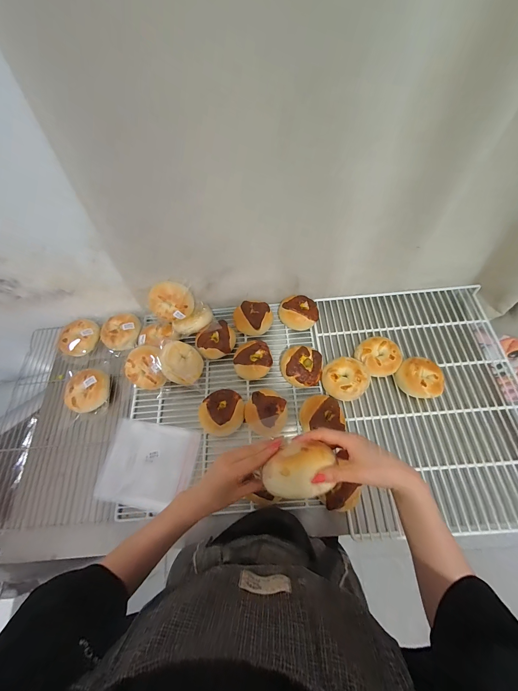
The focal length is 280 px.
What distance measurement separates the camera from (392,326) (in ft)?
2.51

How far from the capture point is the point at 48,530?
59.5cm

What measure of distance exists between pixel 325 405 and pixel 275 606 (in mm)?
403

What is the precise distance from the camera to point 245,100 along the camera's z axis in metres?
0.45

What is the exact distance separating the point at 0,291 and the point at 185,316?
0.46 m

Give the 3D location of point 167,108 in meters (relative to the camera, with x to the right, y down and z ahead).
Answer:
(-0.140, -0.361, 0.421)

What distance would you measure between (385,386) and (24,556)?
88.0cm

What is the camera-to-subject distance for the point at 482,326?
0.75 meters

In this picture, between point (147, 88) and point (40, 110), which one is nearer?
point (40, 110)

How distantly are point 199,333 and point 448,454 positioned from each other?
0.66 meters

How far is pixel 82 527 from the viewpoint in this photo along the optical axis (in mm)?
598

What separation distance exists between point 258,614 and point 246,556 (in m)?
0.18

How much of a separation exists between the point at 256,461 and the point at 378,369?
0.44m

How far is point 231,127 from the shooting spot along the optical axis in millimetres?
466

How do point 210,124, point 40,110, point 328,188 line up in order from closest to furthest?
point 40,110 < point 210,124 < point 328,188

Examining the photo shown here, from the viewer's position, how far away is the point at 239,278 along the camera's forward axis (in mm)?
692

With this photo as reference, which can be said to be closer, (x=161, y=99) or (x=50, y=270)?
(x=161, y=99)

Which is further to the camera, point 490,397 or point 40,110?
point 490,397

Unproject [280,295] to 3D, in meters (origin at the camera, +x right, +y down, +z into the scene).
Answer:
(0.062, -0.142, 0.793)

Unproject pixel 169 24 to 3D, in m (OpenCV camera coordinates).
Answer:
(-0.121, -0.431, 0.371)

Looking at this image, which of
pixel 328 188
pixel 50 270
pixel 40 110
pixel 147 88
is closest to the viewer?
pixel 40 110

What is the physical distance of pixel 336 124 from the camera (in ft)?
1.52

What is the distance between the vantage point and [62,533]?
59.1cm
